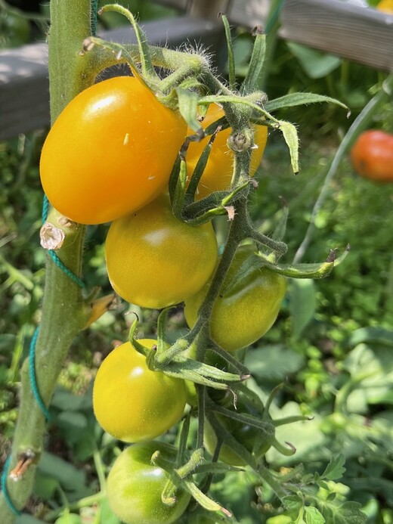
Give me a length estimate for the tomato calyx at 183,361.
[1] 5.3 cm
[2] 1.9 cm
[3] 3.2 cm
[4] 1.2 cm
3

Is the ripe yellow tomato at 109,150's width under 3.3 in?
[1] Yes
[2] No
1

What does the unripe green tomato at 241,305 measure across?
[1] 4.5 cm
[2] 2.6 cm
2

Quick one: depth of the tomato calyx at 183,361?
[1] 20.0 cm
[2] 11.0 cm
1

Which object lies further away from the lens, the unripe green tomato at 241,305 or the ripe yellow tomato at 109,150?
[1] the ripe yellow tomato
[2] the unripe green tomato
2

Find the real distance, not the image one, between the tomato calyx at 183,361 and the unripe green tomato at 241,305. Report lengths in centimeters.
2.3 cm

